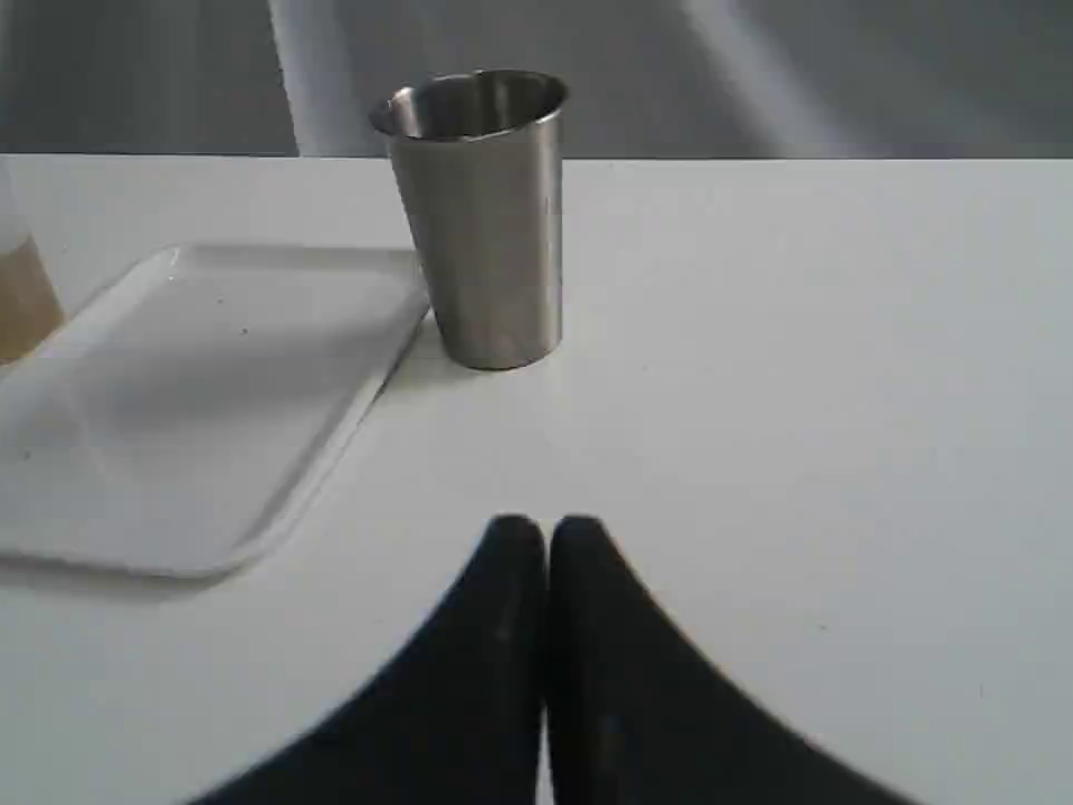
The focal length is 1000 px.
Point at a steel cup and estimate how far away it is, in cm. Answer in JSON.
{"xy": [480, 218], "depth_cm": 43.8}
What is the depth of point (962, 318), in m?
0.505
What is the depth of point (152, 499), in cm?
42.2
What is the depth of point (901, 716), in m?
0.310
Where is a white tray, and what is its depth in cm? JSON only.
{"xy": [145, 403], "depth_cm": 48.4}
